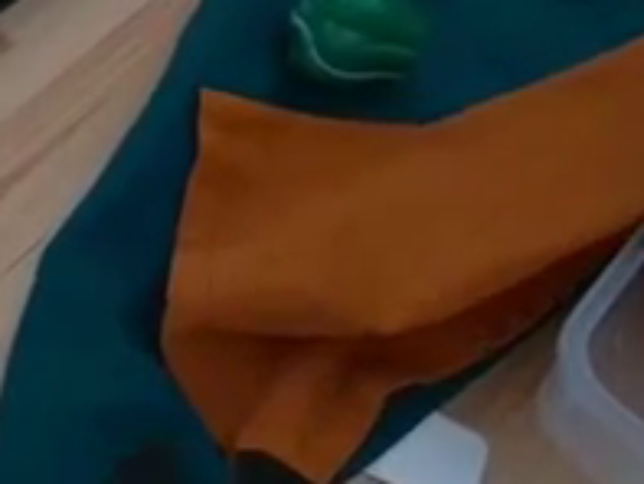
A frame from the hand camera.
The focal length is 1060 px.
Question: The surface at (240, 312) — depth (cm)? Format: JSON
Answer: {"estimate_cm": 37.4}

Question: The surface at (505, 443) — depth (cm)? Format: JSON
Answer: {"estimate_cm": 42.9}

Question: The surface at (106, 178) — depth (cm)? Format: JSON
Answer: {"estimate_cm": 40.5}

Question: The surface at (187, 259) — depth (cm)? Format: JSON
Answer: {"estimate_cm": 39.7}

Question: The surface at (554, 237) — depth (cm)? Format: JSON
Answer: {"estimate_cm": 39.7}

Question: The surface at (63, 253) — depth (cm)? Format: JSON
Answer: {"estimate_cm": 38.4}

